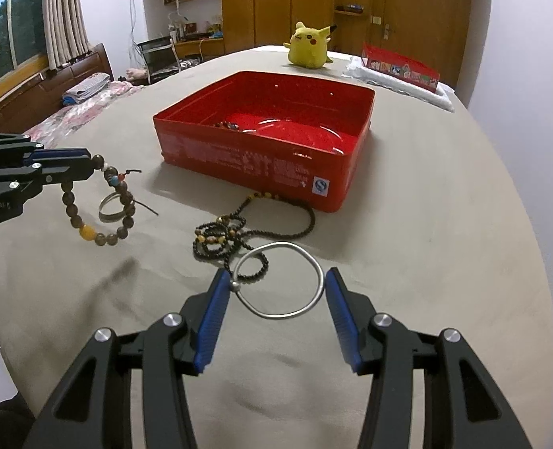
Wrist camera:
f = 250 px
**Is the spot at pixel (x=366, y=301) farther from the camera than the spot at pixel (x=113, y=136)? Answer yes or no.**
no

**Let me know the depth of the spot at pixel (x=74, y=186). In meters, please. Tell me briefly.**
About 0.272 metres from the camera.

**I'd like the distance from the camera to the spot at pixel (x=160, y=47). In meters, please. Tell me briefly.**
Around 1.670 metres.

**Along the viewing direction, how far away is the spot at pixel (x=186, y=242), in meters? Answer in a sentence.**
I'd estimate 0.211 metres.

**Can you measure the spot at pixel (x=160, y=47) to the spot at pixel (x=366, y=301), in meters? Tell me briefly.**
~2.597 metres

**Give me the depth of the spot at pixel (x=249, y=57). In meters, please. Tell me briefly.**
Around 0.786 metres.

